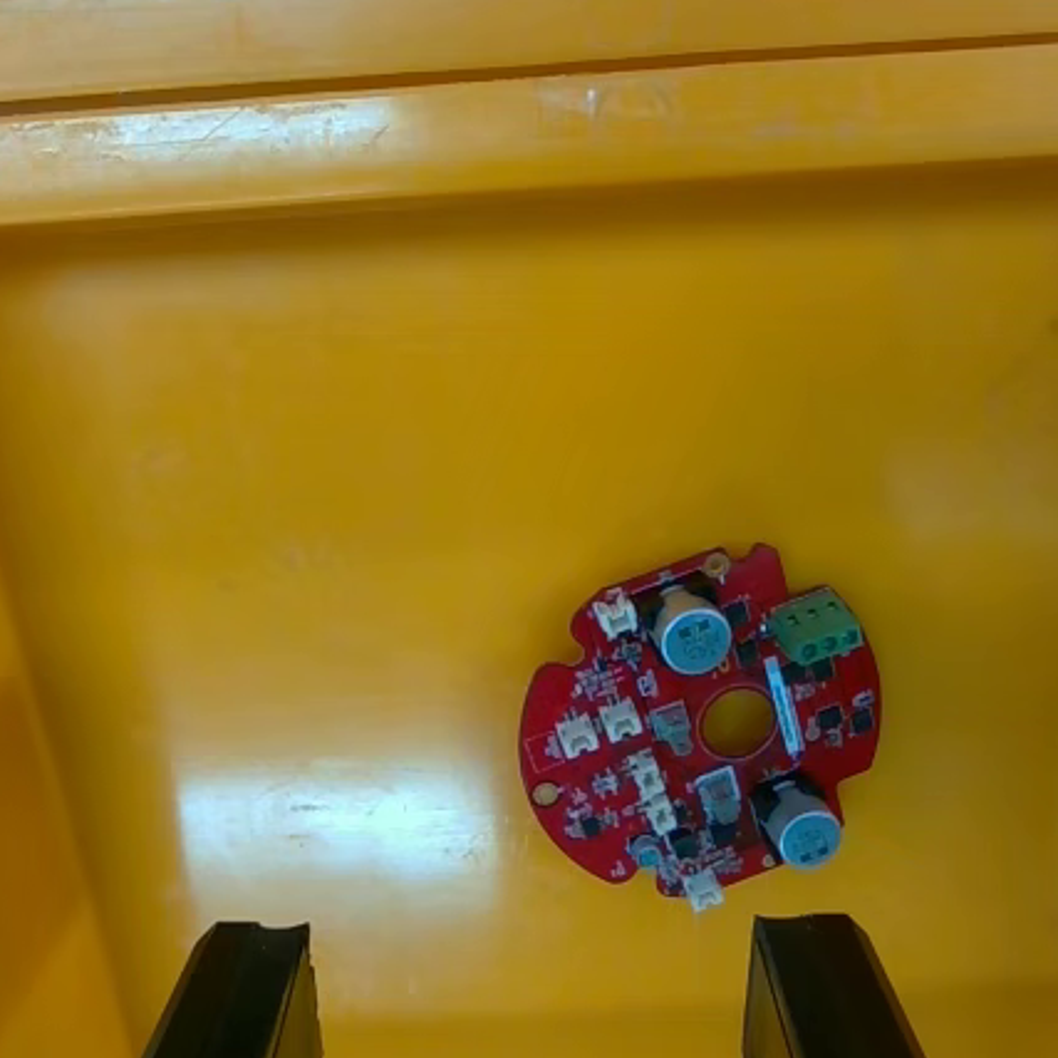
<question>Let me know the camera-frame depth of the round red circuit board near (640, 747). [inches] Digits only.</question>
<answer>9</answer>
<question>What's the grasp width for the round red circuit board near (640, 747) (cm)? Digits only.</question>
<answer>9</answer>
